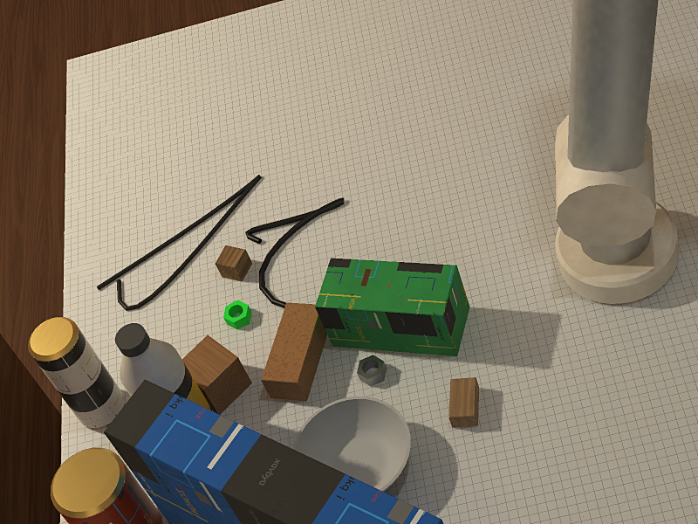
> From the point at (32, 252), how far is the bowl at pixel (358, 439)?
5.1 feet
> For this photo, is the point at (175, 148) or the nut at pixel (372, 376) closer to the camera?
the nut at pixel (372, 376)
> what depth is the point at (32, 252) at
9.3 feet
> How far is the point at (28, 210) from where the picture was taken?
9.5 feet
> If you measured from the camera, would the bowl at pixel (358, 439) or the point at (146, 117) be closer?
the bowl at pixel (358, 439)
